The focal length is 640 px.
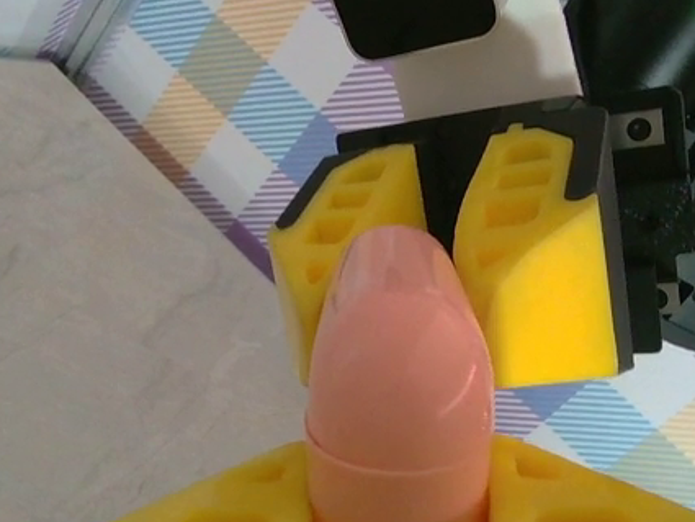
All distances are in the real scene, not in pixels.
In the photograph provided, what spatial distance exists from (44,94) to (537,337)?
74.5cm

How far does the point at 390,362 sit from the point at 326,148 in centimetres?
71.1

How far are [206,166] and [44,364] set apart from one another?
40.5 centimetres

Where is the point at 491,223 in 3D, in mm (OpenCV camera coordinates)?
(26, -7, 116)

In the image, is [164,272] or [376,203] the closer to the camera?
[376,203]

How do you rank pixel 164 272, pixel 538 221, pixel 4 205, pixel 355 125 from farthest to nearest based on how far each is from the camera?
pixel 355 125, pixel 164 272, pixel 4 205, pixel 538 221

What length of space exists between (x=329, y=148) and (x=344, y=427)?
710mm

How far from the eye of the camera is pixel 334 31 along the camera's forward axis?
2.387 ft

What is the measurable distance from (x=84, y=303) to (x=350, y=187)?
0.45 m

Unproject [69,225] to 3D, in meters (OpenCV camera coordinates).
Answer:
(-0.249, -0.033, 0.594)

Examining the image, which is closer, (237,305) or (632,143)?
(632,143)

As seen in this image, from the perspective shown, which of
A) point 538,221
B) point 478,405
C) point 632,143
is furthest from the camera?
point 632,143

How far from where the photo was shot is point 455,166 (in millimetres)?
170

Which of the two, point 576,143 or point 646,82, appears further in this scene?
point 646,82

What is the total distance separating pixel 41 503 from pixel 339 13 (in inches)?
14.22

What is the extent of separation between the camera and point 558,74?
0.17 metres

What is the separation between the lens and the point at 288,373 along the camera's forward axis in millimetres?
637

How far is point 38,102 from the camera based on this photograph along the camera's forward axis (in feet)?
2.31

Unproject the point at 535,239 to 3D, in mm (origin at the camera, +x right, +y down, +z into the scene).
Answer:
(31, -3, 103)

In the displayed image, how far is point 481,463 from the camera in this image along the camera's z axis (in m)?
0.07

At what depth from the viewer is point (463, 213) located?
11.8 cm

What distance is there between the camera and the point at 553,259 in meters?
0.10

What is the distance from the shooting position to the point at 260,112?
782mm
